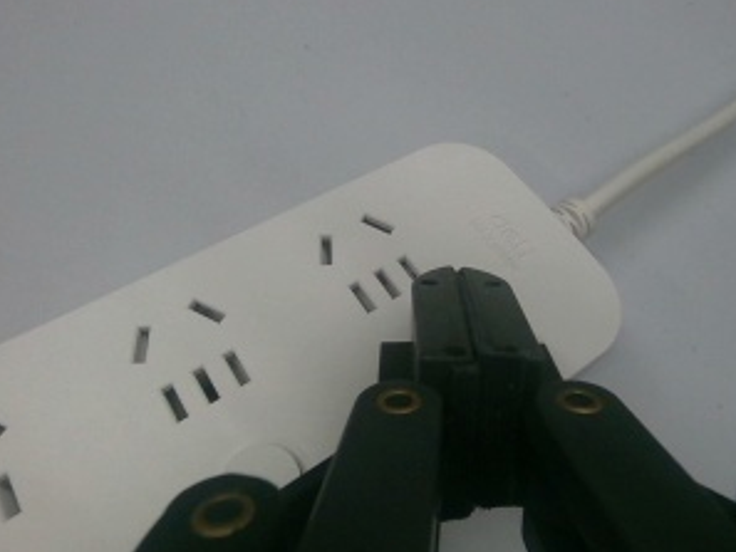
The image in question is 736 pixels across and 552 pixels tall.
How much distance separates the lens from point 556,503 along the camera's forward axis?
64mm

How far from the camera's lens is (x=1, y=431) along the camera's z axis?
0.10 m

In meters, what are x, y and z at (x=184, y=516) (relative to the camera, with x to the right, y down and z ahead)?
(-0.020, 0.026, 0.059)

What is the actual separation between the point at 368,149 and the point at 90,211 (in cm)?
8.4

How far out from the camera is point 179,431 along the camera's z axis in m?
0.10

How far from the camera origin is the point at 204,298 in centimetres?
11.2

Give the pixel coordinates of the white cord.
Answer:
[727,117]

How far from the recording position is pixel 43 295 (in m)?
0.14

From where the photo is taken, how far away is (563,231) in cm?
12.5

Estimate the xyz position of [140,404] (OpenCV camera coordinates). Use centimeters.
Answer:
(-4.2, 2.4, 10.1)

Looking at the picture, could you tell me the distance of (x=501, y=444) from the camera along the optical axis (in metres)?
0.07

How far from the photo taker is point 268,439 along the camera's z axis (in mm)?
99

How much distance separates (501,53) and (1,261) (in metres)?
0.18

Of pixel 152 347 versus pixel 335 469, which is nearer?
pixel 335 469

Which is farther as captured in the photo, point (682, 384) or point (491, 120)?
point (491, 120)

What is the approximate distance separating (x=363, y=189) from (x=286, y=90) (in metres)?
0.08

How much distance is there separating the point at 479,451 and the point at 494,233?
0.199ft

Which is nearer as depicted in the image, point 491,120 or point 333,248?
point 333,248
